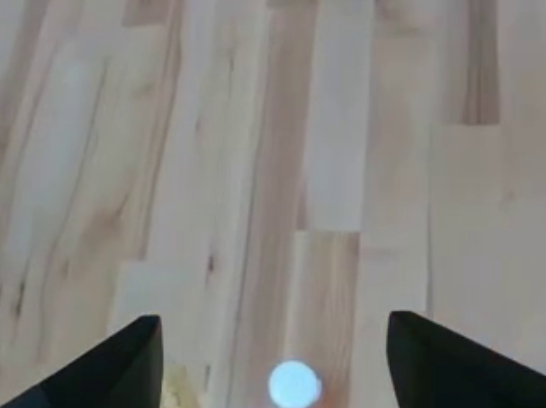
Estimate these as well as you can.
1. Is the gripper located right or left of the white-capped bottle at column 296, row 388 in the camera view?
left
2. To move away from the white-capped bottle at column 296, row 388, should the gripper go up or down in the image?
up
